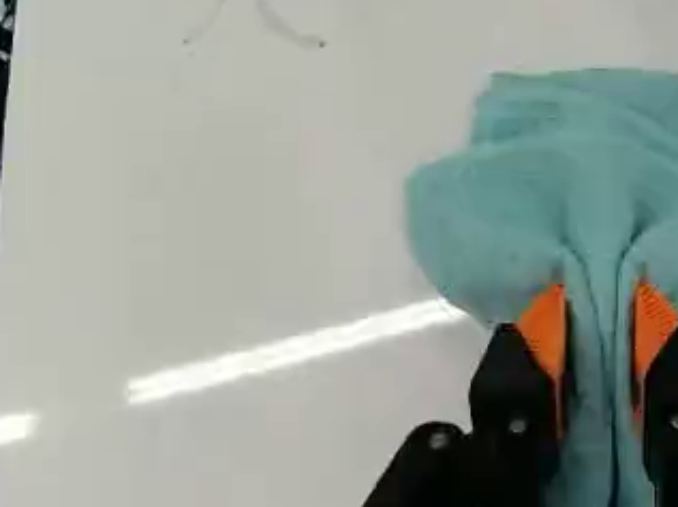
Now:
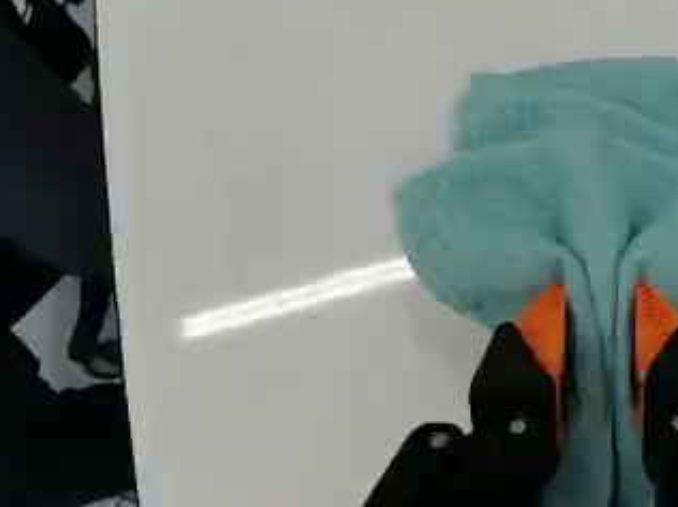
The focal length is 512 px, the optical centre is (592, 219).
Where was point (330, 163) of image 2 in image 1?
[232, 269]
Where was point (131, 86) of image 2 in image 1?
[30, 182]
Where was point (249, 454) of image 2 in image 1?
out of view
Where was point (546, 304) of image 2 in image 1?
moved
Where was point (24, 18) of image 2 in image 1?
out of view
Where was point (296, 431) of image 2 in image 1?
out of view
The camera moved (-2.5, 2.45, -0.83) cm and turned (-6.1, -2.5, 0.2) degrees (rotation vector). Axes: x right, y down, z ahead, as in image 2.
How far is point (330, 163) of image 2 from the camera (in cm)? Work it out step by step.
Same point in image 1: (232, 269)
Lens distortion: small
Corrected for the turn = (232, 269) rotated by (6.1, 2.5, -0.2) degrees = (266, 215)
Shift in x = 266 − 330 = -64 px
Pixels from centre = 266 − 592 = -326 px
Depth = (focal length × move right − pixels from centre × move ahead) ÷ shift = (512 × (-2.5) − (-326) × (-0.83)) ÷ (-64) = (-1280 − 270.58) ÷ (-64) = -1550.58 ÷ (-64) = 24.2 cm
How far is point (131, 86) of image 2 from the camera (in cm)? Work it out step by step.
Same point in image 1: (30, 182)
Lens distortion: too large to triangulate
Estimated depth ≈ 25.4 cm
